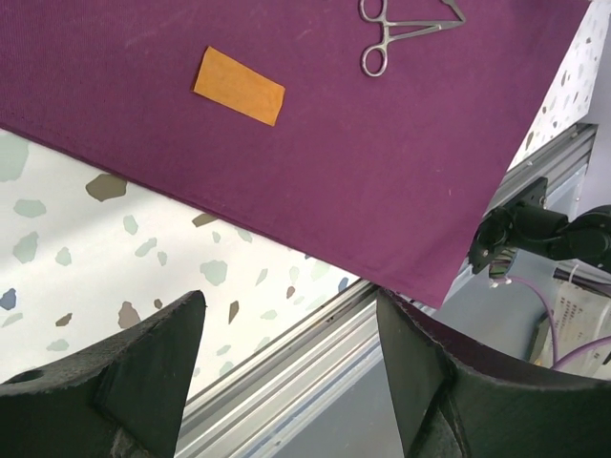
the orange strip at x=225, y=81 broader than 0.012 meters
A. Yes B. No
A.
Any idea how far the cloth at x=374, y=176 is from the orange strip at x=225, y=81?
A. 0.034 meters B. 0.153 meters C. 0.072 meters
B.
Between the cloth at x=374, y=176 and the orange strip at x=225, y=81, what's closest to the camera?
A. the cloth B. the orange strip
B.
